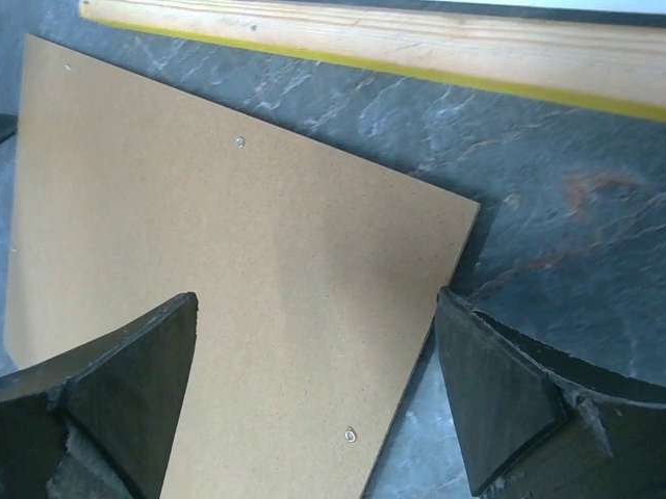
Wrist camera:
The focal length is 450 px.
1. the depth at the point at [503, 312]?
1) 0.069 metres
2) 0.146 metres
2) 0.146 metres
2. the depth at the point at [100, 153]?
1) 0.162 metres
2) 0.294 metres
2) 0.294 metres
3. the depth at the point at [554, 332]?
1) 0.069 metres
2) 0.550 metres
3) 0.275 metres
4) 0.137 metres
4) 0.137 metres
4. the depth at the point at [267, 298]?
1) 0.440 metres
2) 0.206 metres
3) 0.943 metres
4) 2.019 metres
2) 0.206 metres
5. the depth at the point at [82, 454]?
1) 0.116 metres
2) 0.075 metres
2) 0.075 metres
